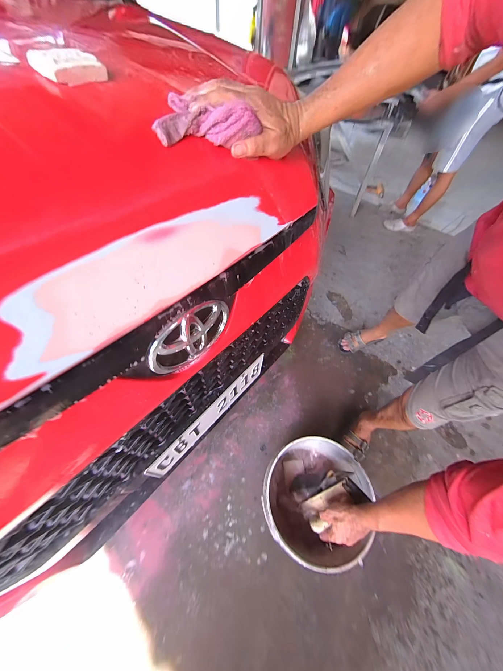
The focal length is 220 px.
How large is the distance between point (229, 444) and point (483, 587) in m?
0.971

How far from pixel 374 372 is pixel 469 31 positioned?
1167mm

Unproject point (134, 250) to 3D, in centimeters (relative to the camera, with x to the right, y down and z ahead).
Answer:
(-12.3, -9.0, 23.6)

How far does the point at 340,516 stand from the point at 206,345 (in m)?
0.511

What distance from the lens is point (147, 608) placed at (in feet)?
2.251

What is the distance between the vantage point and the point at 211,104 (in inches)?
11.61

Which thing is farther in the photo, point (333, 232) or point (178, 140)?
point (333, 232)

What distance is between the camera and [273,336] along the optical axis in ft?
2.073

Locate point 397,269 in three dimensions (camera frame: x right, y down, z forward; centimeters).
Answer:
(109.5, -49.6, 168.0)

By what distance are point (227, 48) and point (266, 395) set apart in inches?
48.67

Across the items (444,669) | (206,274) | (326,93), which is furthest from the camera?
(444,669)

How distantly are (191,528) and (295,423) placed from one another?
1.847ft

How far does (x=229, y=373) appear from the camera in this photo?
0.544 m

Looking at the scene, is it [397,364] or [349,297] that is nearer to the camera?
[397,364]

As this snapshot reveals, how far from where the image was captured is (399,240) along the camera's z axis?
184.5cm

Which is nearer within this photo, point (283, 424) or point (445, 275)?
point (445, 275)

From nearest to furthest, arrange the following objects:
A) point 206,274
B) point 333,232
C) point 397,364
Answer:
point 206,274 < point 397,364 < point 333,232

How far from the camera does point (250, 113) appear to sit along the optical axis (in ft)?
0.947

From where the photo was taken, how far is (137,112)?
0.311 m

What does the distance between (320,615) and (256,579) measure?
0.732 ft

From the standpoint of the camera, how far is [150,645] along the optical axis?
671 mm

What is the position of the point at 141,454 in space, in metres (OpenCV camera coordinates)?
(-0.211, 0.227, 0.429)

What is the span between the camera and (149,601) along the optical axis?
69.4 cm
